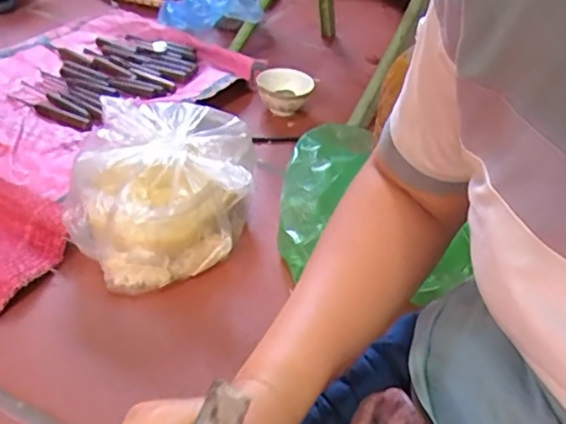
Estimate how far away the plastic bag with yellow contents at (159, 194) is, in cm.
76.0
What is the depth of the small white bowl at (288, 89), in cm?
107.0
